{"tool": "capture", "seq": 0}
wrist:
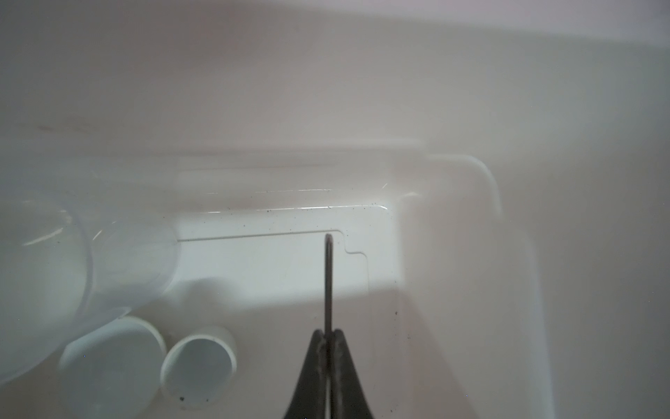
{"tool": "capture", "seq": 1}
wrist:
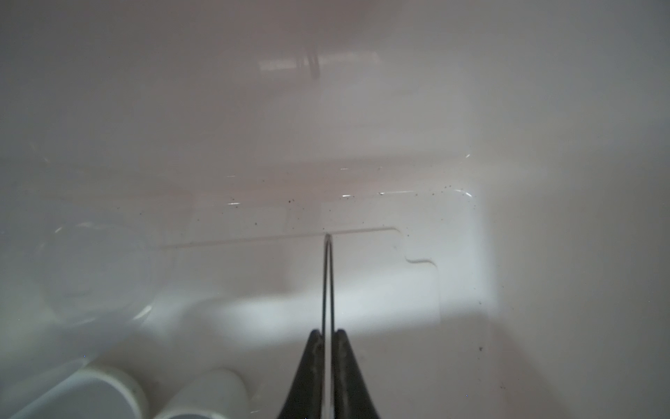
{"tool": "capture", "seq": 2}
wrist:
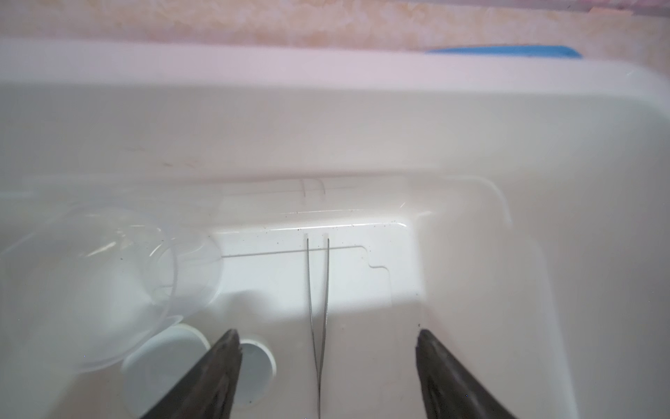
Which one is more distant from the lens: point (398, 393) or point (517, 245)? I think point (398, 393).
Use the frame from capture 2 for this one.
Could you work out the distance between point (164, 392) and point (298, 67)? I'd say 0.238 meters.
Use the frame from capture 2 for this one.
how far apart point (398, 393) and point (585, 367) I get 0.146 meters.
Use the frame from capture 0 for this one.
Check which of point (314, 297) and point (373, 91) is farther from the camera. Point (314, 297) is farther.
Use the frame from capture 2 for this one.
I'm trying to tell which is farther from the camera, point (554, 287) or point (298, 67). I think point (554, 287).
